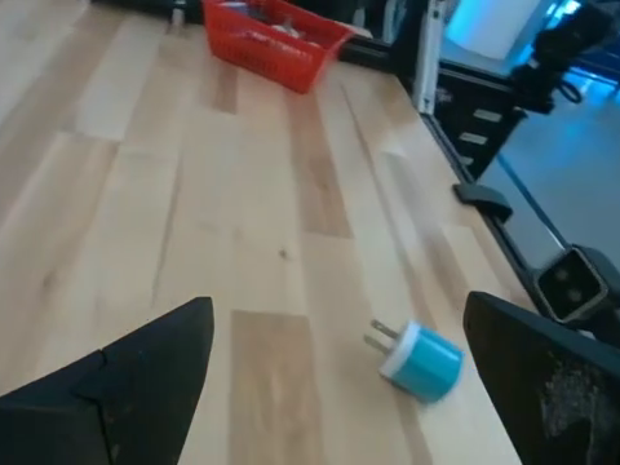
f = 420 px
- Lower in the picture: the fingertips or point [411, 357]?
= point [411, 357]
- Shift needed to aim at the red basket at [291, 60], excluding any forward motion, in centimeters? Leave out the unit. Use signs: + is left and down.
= 2.8, -8.1
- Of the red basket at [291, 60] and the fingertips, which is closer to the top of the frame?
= the red basket at [291, 60]
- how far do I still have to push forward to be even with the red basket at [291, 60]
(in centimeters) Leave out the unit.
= 39.2
